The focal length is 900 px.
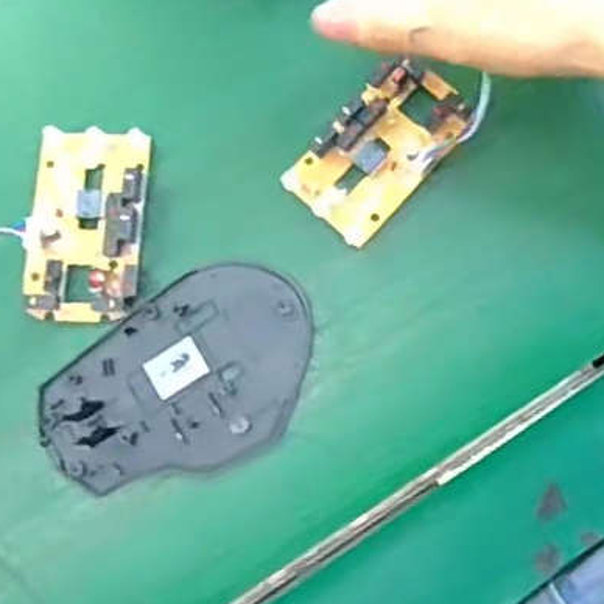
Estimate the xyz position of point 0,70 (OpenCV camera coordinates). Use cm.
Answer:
(-13.1, -10.2, 40.2)

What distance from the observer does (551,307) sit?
35.7 centimetres

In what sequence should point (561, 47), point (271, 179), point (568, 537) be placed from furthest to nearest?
point (271, 179) → point (568, 537) → point (561, 47)

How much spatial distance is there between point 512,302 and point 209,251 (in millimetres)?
126

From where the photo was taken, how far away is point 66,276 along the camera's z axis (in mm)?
379

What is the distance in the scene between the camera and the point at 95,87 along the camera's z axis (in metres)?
0.40

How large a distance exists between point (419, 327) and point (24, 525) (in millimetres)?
168

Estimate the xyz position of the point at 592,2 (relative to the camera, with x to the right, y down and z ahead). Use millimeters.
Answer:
(98, -101, 288)

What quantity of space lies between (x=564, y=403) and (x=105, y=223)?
0.20 m

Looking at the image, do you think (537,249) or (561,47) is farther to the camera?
(537,249)

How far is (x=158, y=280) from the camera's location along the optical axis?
1.233 ft

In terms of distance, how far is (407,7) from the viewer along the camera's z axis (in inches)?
12.38

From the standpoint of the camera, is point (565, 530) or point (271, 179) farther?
point (271, 179)

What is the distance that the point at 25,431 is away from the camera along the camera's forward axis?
372mm

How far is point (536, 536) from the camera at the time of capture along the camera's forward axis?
0.34 meters

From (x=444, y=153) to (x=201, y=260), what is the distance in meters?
0.11

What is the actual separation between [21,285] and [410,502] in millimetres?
177

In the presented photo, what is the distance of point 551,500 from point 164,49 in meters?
0.25

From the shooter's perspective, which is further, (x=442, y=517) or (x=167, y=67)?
(x=167, y=67)

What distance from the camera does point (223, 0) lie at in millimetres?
395

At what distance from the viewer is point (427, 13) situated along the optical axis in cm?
30.8

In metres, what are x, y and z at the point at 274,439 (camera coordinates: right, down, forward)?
(-0.010, 0.053, 0.361)

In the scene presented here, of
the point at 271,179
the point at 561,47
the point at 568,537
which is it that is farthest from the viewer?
the point at 271,179
